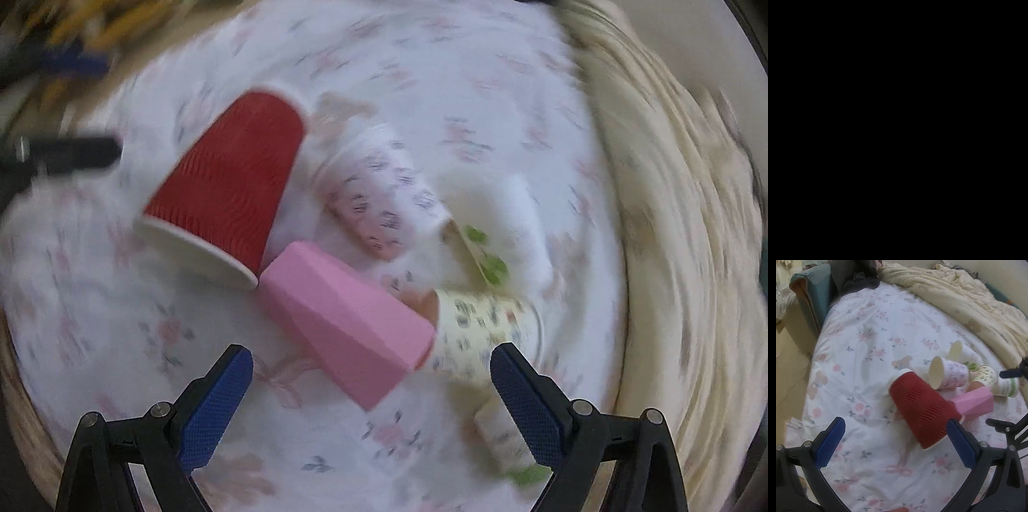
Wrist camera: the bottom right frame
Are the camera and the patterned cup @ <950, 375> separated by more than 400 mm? no
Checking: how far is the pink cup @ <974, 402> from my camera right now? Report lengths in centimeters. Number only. 20.0
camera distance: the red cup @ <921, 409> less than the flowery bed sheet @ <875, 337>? yes
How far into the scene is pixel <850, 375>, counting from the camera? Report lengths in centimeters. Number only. 23.4
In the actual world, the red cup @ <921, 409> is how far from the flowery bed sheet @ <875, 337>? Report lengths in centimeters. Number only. 22.9
